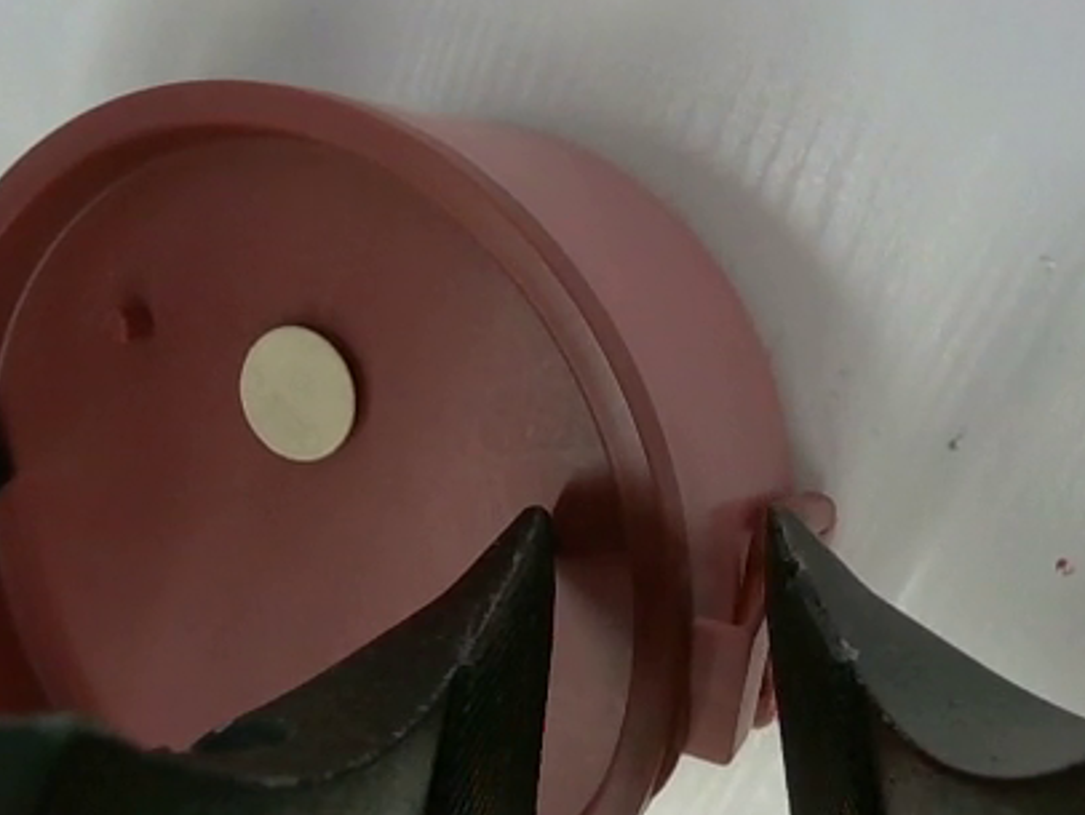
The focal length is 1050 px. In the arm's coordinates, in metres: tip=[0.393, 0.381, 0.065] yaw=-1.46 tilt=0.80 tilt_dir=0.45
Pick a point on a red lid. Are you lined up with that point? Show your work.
Red lid: pixel (161, 575)
Spot straight below the gripper: (657, 538)
Error right in the picture ≈ -0.089 m
Error up in the picture ≈ -0.013 m
Picture right, in the arm's axes = (cos(yaw), sin(yaw)) = (cos(-1.46), sin(-1.46)) = (0.111, -0.994)
Picture up, in the arm's axes = (-sin(yaw), cos(yaw)) = (0.994, 0.111)
Move = error right × picture right + error up × picture up = -0.089 × (0.111, -0.994) + (-0.013) × (0.994, 0.111) = (-0.023, 0.087) m
New position = tip + move = (0.393, 0.381) + (-0.023, 0.087) = (0.370, 0.468) m
Length of the move = √((-0.023)² + 0.087²) = 0.090 m
Lined up (within 0.02 m)? 0.090 ≥ 0.02, so no
